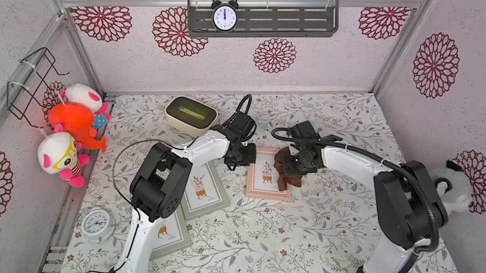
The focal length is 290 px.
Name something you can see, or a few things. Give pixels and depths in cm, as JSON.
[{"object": "white alarm clock", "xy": [98, 224], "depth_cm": 84.6}, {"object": "cream tissue box", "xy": [184, 116], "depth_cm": 107.9}, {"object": "black alarm clock", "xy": [225, 8], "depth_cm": 90.6}, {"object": "white pink plush toy", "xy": [83, 95], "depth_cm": 95.8}]
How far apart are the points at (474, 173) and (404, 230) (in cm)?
49.7
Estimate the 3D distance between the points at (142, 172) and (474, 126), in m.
0.881
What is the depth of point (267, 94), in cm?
125.0
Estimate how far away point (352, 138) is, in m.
1.094
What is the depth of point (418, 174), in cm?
50.5
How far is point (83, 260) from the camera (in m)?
0.820
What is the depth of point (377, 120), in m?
1.146
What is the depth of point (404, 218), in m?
0.482
